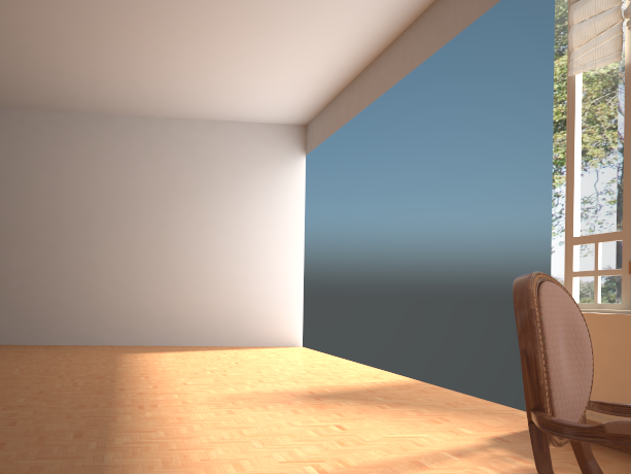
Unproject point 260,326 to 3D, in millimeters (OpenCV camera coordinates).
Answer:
(-975, 1592, 16221)

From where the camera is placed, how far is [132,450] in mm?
4992

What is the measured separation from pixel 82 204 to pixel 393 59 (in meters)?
6.91

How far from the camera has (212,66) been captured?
12572 mm

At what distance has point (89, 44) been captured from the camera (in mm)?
11605

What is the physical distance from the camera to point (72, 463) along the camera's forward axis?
459cm

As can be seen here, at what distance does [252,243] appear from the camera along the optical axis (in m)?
16.3

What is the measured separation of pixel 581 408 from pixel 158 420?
4487 millimetres

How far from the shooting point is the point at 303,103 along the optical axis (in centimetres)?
1482

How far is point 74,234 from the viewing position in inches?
617

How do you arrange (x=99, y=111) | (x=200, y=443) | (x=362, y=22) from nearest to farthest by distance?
(x=200, y=443), (x=362, y=22), (x=99, y=111)

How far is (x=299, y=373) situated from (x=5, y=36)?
215 inches

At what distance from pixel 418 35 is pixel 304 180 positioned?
6.57m

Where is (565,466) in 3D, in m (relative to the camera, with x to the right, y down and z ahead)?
(1.32, 1.21, 4.76)

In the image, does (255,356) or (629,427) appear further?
(255,356)

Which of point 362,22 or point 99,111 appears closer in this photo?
point 362,22

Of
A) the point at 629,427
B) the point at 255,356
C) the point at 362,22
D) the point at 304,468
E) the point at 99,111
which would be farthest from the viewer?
the point at 99,111

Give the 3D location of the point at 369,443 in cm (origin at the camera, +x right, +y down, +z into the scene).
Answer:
(32, 123, 540)

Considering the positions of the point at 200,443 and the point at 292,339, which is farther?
the point at 292,339

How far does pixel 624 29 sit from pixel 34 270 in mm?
11954

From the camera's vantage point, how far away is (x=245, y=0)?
9.81m

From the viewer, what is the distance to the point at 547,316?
205cm

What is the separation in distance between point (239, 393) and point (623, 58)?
4.34 metres
